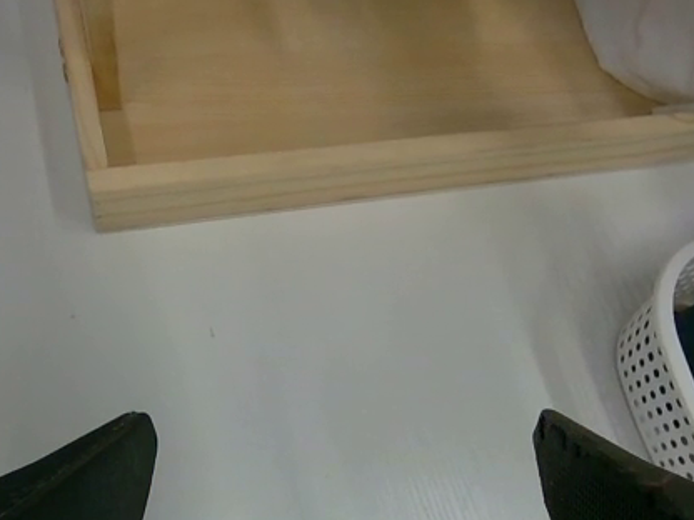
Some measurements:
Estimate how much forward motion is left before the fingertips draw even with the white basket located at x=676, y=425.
145 millimetres
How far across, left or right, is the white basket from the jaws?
214 millimetres to the right
